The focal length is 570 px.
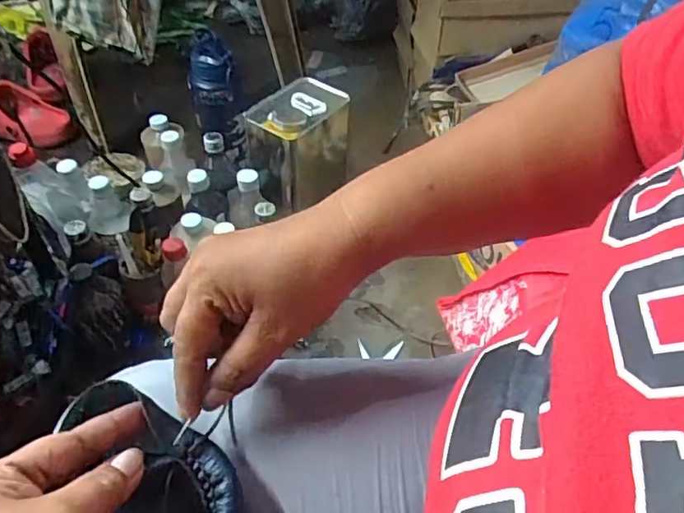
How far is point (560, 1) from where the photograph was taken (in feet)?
3.35

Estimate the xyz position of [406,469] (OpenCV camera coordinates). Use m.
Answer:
(0.036, 0.118, 0.314)

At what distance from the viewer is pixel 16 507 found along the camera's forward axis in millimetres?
227

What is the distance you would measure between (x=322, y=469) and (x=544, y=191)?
0.19 m

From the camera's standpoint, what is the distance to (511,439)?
208 mm

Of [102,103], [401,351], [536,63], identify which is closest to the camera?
[401,351]

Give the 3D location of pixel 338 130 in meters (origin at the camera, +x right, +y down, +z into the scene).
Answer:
(-0.007, -0.262, 1.185)

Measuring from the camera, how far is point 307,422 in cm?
32.8

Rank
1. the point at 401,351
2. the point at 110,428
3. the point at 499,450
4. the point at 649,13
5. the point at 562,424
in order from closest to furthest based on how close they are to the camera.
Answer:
the point at 562,424, the point at 499,450, the point at 110,428, the point at 649,13, the point at 401,351

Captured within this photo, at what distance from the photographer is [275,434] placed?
1.056ft

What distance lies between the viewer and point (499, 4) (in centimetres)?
101.5

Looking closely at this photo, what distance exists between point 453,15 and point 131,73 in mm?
697

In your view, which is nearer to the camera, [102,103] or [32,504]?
[32,504]

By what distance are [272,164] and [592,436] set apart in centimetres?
86.9

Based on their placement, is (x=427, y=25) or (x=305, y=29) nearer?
(x=427, y=25)

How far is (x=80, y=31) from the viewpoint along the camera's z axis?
0.92 meters

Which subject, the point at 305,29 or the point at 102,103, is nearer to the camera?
the point at 102,103

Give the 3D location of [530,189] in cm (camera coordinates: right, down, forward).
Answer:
(10.0, -3.5, 29.8)

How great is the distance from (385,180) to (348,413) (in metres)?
0.14

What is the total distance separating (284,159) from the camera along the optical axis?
0.99 meters

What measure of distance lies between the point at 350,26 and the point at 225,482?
4.605 feet

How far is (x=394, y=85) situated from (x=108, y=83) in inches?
25.24

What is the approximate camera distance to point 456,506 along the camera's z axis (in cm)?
21.2
